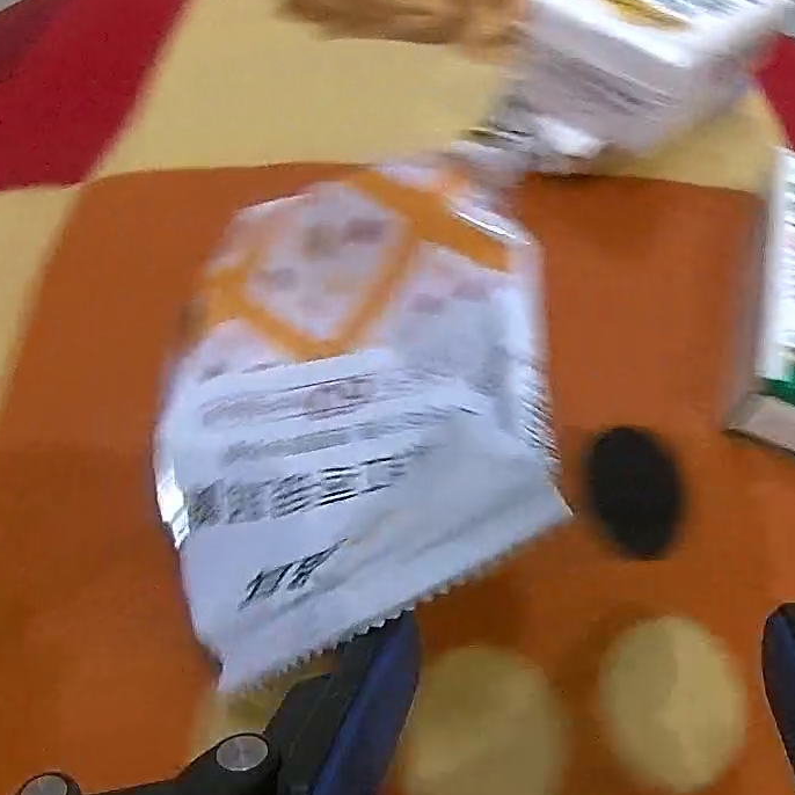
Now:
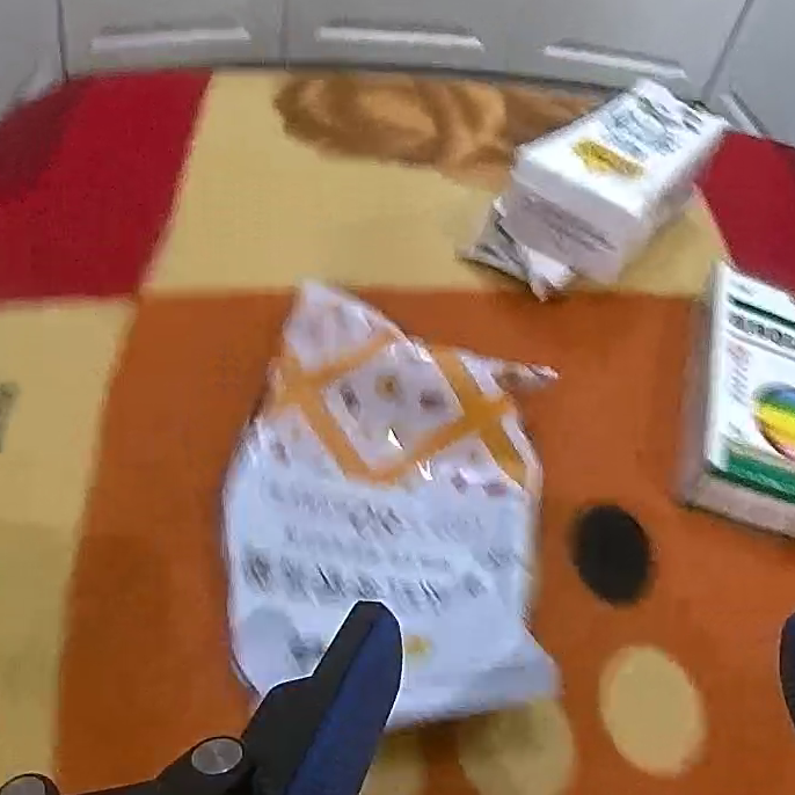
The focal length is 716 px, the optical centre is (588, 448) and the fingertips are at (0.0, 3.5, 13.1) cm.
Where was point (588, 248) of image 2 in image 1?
[619, 112]
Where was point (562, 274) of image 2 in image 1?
[587, 145]
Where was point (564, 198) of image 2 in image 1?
[591, 52]
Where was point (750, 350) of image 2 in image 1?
out of view
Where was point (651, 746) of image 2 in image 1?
[671, 739]
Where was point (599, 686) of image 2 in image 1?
[606, 658]
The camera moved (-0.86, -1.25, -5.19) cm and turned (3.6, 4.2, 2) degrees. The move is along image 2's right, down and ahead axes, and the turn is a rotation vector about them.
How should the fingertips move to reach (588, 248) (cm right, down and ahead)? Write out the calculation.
In image 1: (619, 112)
Lens distortion: too large to triangulate
Depth by eye ≈ 24.2 cm
Right of the camera ≈ 0.0 cm
Down from the camera ≈ -7.0 cm
Offset = (right, down, depth) - fingertips = (0.0, -7.0, 24.2) - (0.0, 3.5, 13.1) = (0.0, -10.5, 11.1) cm
If I closed now, would that point be between the fingertips? no
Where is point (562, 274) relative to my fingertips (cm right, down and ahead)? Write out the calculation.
In image 1: (587, 145)
Lens distortion: too large to triangulate
Depth by eye ≈ 25.1 cm
Right of the camera ≈ -0.9 cm
Down from the camera ≈ -6.3 cm
Offset = (right, down, depth) - fingertips = (-0.9, -6.3, 25.1) - (0.0, 3.5, 13.1) = (-0.9, -9.8, 12.0) cm
If I closed now, would that point be between the fingertips? no
